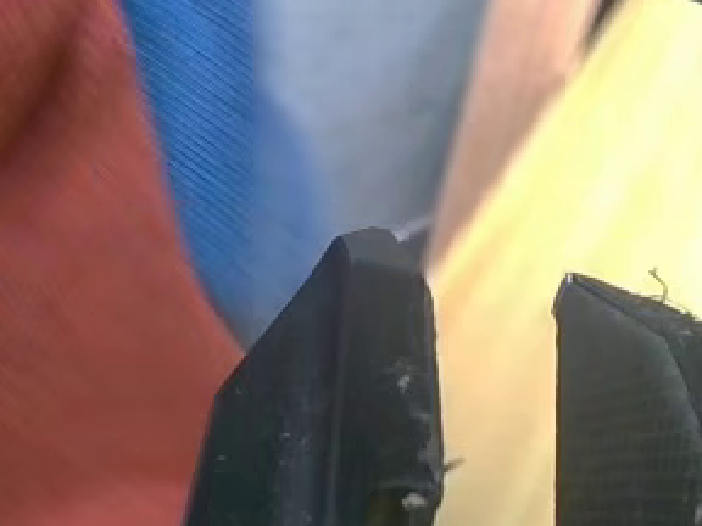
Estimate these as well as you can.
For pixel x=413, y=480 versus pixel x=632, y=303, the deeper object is pixel x=632, y=303.
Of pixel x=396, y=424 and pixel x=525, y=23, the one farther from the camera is pixel x=525, y=23.
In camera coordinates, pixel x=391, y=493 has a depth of 2.5 inches.
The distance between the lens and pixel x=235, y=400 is 2.9 inches.
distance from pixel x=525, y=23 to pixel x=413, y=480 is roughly 16.7 inches
